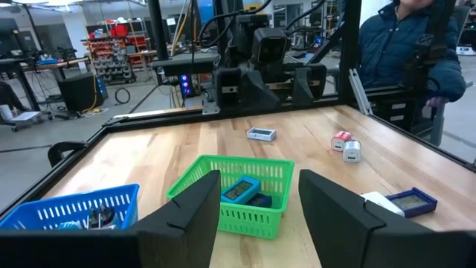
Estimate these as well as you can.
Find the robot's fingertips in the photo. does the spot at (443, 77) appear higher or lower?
Higher
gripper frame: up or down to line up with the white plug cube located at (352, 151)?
Down
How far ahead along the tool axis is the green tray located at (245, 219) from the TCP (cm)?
13.5 cm
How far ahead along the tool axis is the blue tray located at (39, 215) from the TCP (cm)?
16.2 cm
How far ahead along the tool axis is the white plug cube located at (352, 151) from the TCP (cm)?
29.9 cm
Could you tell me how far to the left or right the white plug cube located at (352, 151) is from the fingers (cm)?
Right by 19.1 cm
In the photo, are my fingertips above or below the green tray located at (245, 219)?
Above
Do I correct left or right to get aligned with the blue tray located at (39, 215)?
Left
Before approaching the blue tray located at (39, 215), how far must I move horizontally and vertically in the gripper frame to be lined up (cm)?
Left by 27.6 cm; down by 15.0 cm
